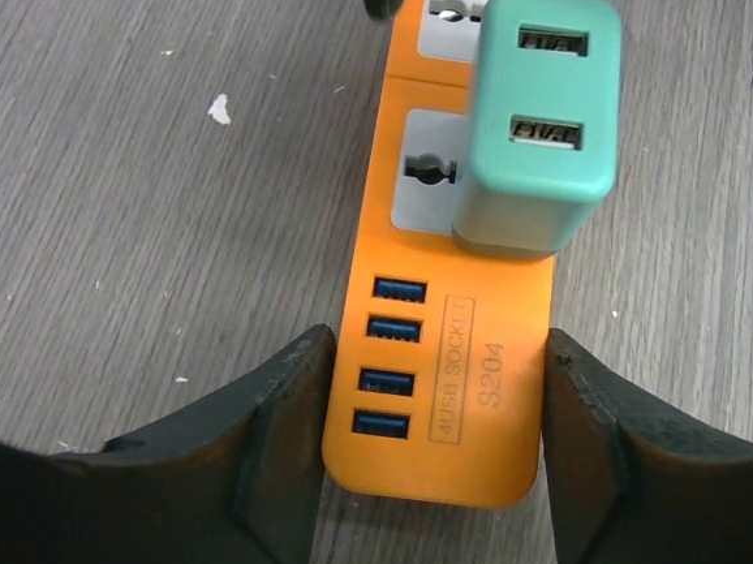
Treating the picture as a map oriented with north at the top, which is further south: the teal USB plug or the power strip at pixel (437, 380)?
The power strip
If pixel rows were numbered from the bottom of the photo upward, which of the power strip or the teal USB plug would sit on a higher-numbered row?
The teal USB plug
